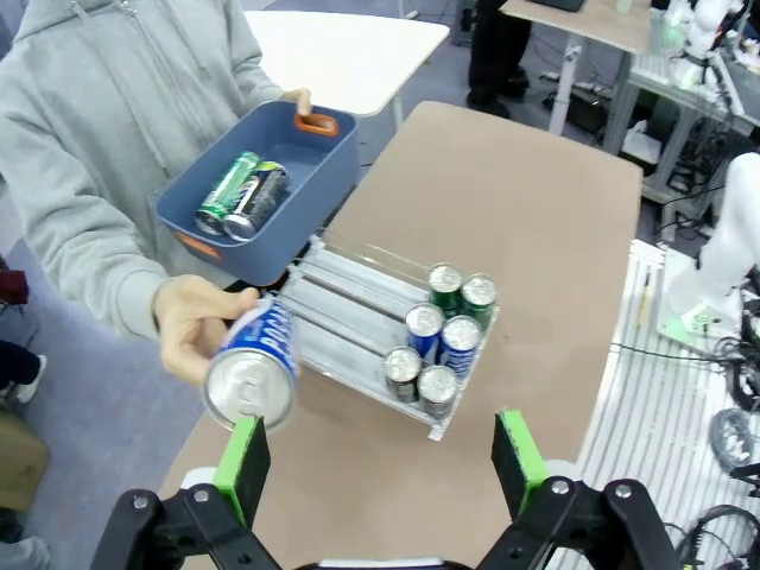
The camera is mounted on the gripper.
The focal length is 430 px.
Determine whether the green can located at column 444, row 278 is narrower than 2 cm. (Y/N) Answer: N
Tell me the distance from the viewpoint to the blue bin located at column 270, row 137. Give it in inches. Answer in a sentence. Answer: The camera sees the blue bin located at column 270, row 137 at a depth of 26.0 in.
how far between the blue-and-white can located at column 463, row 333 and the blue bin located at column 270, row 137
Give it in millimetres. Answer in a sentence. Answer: The estimated distance from the blue bin located at column 270, row 137 to the blue-and-white can located at column 463, row 333 is 437 mm.
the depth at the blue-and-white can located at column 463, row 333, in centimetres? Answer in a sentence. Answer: The camera sees the blue-and-white can located at column 463, row 333 at a depth of 57.1 cm.
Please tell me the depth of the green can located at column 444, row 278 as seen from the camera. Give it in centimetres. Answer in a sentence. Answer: The distance between the lens and the green can located at column 444, row 278 is 61.7 cm.
